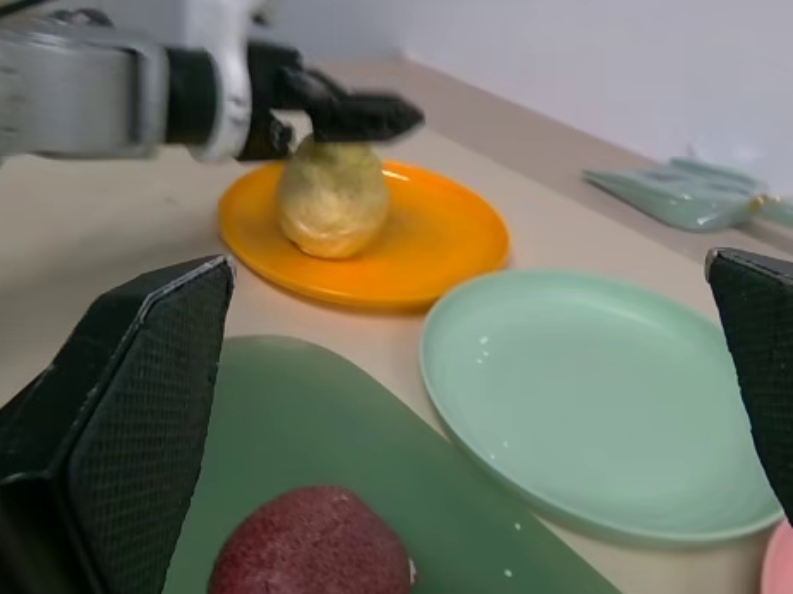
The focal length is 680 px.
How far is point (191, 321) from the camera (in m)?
0.084
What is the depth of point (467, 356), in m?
0.369
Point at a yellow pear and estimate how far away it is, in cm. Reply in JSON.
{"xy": [333, 198], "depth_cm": 40.6}
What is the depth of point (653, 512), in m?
0.283
